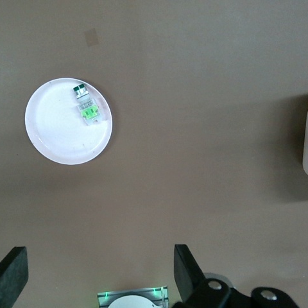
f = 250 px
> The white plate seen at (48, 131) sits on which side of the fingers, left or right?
Left.
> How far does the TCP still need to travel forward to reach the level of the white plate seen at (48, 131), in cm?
About 39.2 cm.
